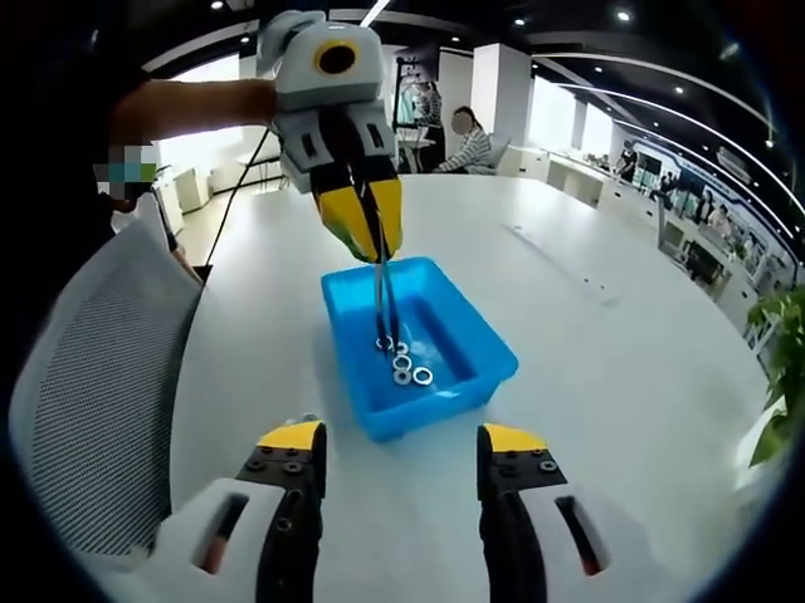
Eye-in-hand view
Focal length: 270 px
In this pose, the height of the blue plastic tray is five centimetres.
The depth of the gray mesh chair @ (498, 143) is two hundred four centimetres.
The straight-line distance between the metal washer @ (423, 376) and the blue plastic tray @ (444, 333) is six centimetres.
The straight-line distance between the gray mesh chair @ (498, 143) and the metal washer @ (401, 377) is two hundred fifty-six centimetres.
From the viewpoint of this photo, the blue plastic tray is twenty-seven centimetres away.
